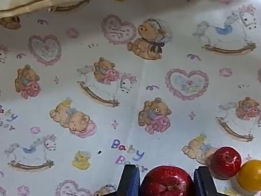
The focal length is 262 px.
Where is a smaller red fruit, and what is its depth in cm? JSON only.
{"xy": [225, 162], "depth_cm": 21.8}
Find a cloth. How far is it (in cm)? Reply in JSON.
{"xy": [63, 85], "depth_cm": 23.7}
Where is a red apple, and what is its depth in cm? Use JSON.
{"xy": [167, 192], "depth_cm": 11.2}
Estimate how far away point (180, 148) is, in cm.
24.0
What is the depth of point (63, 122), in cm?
23.7
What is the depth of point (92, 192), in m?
0.193
